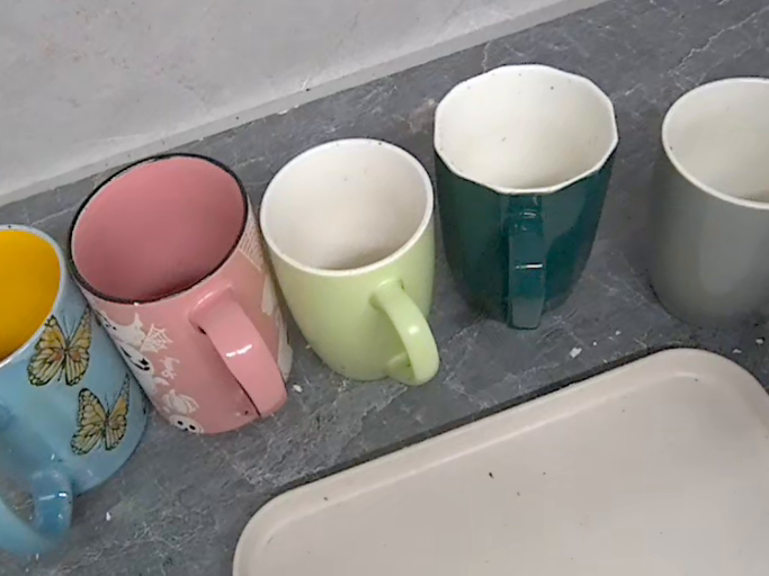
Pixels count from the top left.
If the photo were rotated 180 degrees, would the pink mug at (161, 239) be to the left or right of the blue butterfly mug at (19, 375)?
left
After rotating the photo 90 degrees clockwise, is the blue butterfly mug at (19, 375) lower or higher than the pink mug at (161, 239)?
higher
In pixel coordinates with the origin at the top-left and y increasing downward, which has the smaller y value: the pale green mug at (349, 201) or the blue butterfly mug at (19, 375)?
the pale green mug
